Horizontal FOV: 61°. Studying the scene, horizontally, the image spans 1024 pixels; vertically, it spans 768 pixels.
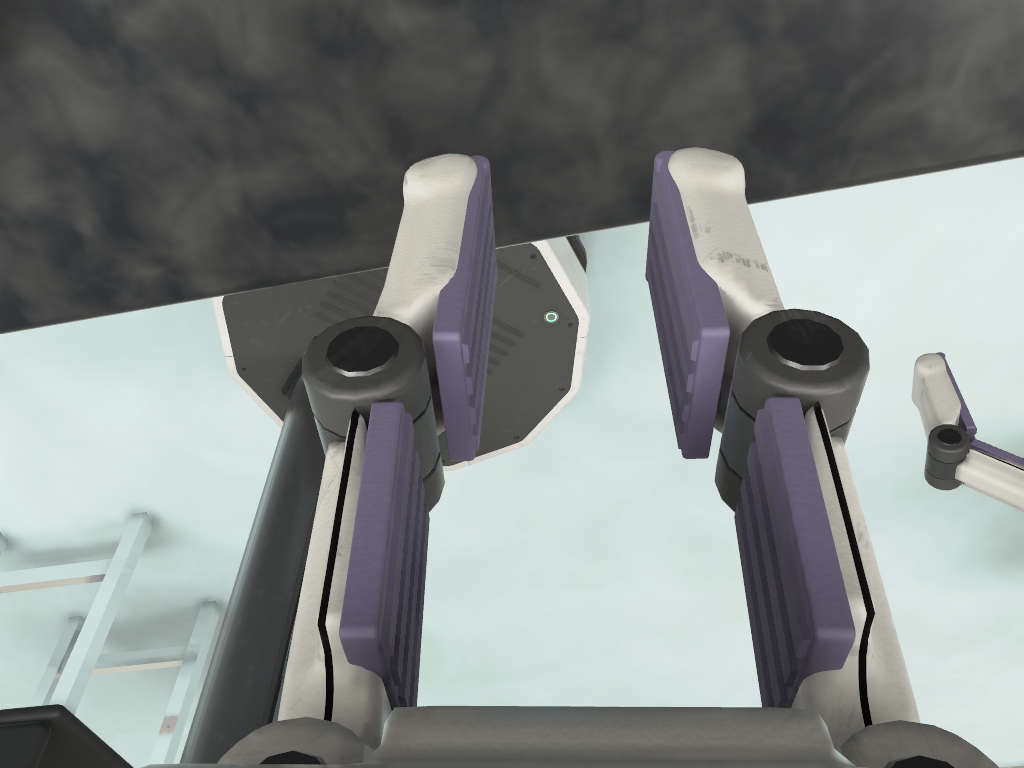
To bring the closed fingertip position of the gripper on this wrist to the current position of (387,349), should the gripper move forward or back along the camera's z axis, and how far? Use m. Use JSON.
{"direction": "back", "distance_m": 0.032}

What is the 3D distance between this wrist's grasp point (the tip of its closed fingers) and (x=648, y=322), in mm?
1477

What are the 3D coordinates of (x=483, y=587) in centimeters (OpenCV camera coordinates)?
(-7.1, 50.5, 215.9)

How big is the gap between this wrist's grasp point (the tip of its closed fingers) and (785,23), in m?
0.354

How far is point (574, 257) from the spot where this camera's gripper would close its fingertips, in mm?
1183

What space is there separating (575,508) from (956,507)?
83.7 centimetres

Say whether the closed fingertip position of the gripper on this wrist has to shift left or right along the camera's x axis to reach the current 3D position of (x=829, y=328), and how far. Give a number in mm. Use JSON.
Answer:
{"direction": "right", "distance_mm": 28}

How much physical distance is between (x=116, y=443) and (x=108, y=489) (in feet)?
0.532

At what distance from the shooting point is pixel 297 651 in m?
0.085

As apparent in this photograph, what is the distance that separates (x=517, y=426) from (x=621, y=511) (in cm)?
62.3

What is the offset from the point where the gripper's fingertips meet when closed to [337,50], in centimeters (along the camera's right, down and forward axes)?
(-9.8, -15.1, 30.4)

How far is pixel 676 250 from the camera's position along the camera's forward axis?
0.395 ft

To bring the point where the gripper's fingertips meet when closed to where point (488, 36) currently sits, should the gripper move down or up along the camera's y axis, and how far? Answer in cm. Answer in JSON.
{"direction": "up", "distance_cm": 15.5}

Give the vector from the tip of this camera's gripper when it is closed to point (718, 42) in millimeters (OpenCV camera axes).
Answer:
(93, -152, 297)

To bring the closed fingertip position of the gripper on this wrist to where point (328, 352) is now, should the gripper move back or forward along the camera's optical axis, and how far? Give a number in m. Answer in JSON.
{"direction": "back", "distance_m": 0.032}

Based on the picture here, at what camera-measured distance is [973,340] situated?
160.0cm

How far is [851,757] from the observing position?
6.7 cm

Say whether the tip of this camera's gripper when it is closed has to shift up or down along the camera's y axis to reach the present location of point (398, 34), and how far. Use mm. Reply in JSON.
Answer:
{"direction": "up", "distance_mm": 156}

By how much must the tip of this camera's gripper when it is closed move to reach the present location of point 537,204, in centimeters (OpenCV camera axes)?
(0.5, -8.5, 36.1)

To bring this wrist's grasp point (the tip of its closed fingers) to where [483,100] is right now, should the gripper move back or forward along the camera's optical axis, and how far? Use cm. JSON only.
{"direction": "forward", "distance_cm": 32.0}
